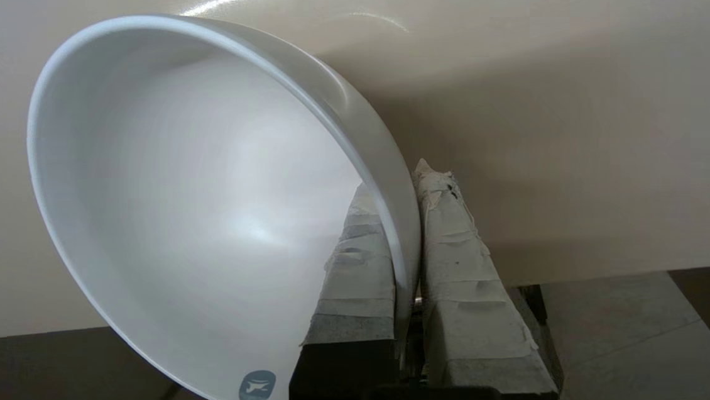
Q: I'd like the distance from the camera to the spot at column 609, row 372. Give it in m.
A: 1.282 meters
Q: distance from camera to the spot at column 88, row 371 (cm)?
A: 105.9 centimeters
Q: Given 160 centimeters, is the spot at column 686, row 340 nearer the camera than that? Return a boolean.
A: true
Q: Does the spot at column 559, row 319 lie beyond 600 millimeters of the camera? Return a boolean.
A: true
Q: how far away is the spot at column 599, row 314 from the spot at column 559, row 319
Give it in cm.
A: 11.4 centimeters
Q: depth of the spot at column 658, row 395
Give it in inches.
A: 50.0 inches
